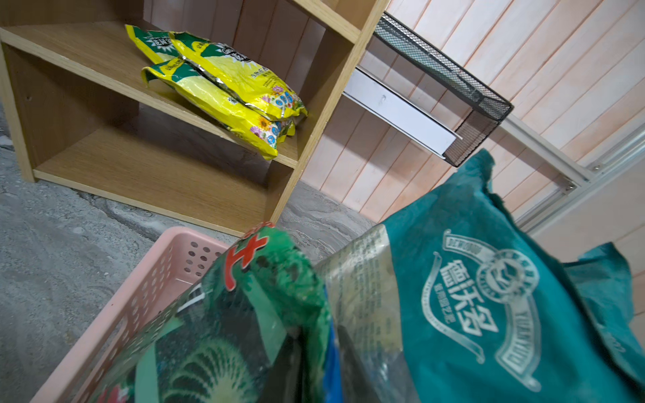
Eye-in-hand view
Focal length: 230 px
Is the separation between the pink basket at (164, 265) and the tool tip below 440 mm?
Yes
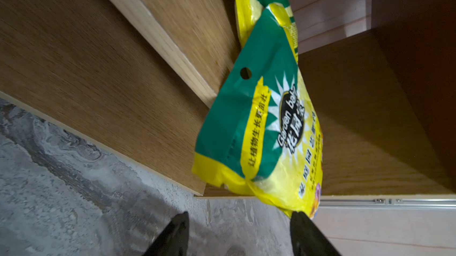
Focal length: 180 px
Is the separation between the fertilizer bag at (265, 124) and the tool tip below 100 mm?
Yes
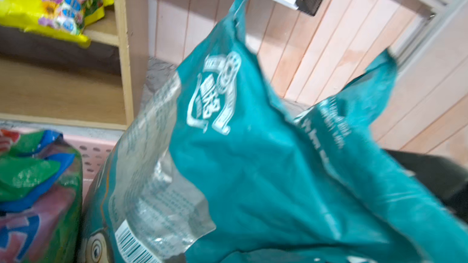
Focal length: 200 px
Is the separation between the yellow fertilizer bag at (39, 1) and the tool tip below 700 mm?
Yes
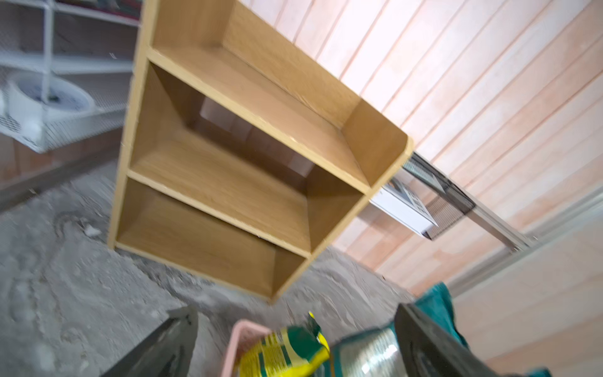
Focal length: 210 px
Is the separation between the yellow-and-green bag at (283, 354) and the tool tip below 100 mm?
No
